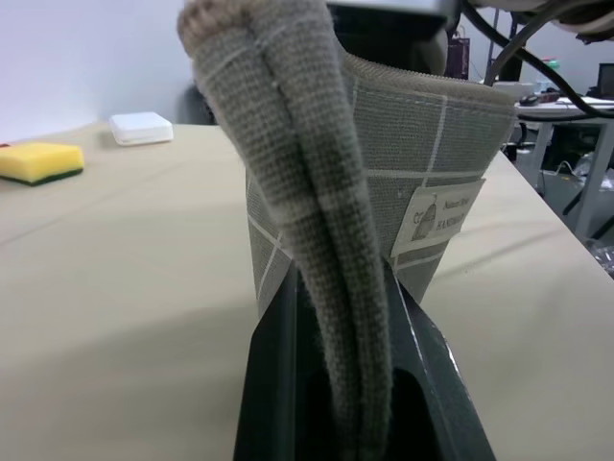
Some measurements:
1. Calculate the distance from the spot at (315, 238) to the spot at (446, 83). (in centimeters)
They're about 6.8 centimeters apart.
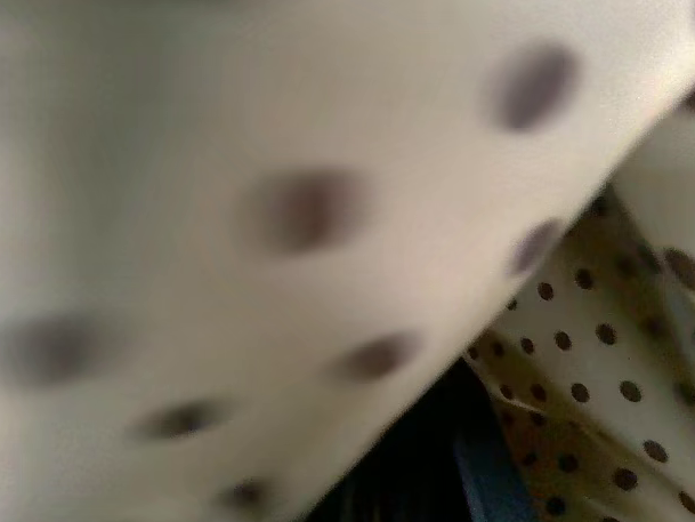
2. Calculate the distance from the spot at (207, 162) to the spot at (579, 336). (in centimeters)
They're about 7.5 centimeters apart.
